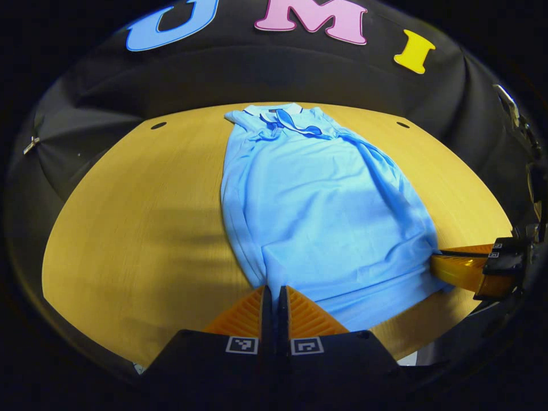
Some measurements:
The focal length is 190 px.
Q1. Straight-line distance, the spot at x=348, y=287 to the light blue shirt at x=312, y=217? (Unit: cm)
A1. approximately 9.4 centimetres

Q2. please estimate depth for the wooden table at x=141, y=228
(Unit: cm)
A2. approximately 18.5 centimetres

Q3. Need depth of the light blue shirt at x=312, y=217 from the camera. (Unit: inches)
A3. approximately 7.9 inches

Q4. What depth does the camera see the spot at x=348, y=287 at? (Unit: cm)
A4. approximately 14.2 centimetres

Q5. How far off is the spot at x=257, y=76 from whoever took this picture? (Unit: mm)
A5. approximately 445 millimetres

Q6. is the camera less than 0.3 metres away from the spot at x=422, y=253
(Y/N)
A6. Y

